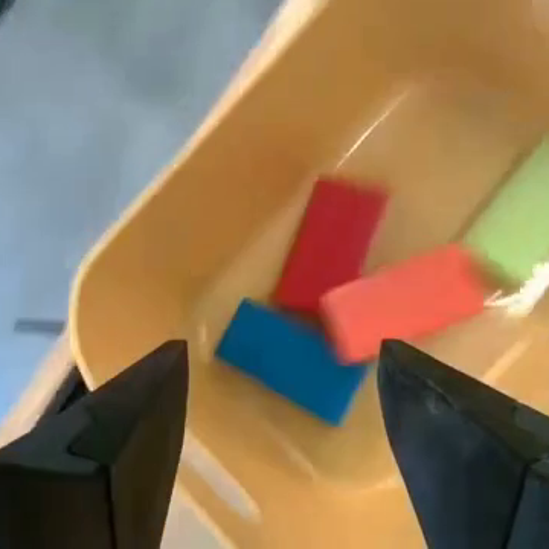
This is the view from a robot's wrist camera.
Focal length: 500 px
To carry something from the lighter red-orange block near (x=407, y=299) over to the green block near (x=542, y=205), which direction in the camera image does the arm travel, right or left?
Right
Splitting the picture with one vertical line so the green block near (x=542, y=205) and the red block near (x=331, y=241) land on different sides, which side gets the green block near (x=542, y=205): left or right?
Right
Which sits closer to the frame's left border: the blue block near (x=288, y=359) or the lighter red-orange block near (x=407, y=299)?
The blue block
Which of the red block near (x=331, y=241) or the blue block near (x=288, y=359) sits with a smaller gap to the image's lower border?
The blue block
